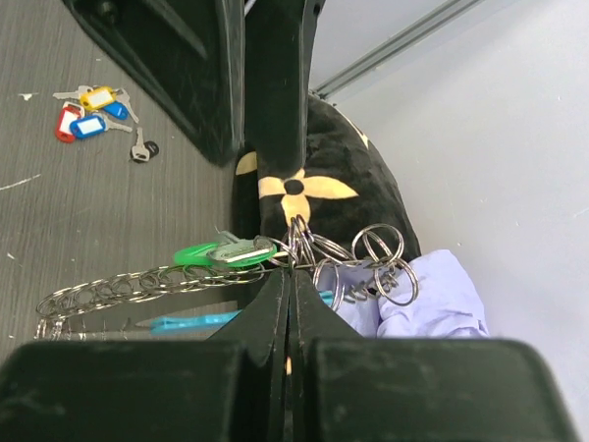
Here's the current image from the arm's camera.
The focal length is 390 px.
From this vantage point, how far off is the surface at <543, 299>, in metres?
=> approx. 0.596 m
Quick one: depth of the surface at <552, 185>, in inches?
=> approx. 24.7 in
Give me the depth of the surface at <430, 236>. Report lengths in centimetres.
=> approx. 74.2 cm
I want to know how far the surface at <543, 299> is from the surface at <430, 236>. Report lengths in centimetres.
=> approx. 21.6 cm
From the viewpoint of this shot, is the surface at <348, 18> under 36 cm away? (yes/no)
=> no
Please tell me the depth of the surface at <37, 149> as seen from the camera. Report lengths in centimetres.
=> approx. 43.5 cm
